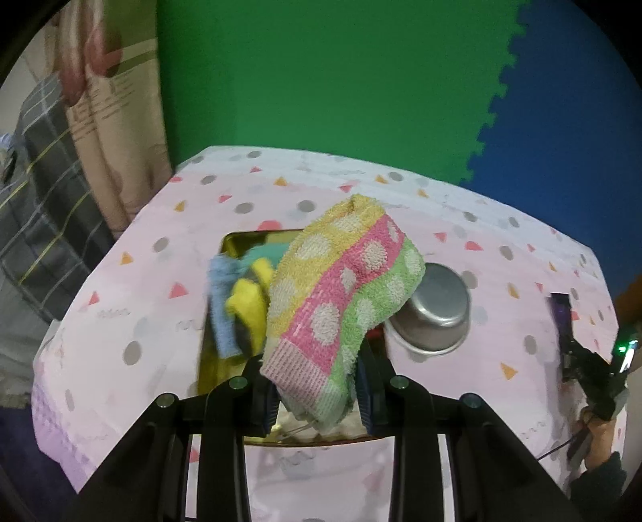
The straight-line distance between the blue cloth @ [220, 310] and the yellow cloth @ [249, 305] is 5 cm.
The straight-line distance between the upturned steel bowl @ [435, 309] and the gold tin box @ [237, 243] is 25 cm.
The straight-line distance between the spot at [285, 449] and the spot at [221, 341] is 13 cm.
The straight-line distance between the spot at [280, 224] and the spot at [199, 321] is 19 cm.
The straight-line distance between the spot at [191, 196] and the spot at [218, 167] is 11 cm.
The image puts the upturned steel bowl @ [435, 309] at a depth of 25 cm.
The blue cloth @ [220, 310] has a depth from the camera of 24 cm.
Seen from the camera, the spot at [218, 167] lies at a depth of 47 cm.
